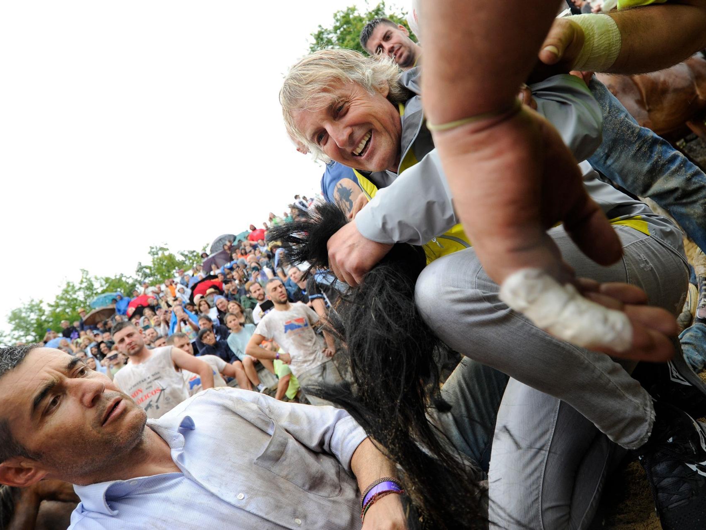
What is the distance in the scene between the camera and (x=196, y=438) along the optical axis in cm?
196

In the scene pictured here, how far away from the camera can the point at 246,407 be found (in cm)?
206

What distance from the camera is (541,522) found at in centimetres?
142

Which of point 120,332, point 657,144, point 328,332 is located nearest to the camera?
point 328,332

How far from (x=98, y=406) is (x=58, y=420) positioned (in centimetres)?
13

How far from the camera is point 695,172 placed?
2754 millimetres

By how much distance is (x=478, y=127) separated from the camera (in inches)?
22.5

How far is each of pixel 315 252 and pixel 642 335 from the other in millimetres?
1226

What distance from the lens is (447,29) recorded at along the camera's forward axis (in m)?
0.57

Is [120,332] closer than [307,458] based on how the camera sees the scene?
No

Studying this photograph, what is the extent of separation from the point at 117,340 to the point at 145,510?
452cm

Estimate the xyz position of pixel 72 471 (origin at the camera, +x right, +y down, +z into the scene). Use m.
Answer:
(-1.00, 0.74, 1.88)

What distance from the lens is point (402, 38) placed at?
14.5 ft

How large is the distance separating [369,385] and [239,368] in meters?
6.12

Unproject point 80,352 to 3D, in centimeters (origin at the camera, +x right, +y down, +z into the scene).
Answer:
(-616, 197, 1192)

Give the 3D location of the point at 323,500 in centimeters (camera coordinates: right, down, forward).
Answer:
(-11, 84, 186)

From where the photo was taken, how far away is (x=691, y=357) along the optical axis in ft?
8.23

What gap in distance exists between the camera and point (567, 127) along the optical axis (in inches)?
48.9

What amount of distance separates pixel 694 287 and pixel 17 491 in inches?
156

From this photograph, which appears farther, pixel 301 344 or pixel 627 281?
pixel 301 344

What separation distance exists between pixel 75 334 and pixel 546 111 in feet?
55.3

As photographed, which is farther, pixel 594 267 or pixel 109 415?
pixel 109 415

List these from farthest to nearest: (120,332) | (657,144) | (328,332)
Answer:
(120,332), (657,144), (328,332)
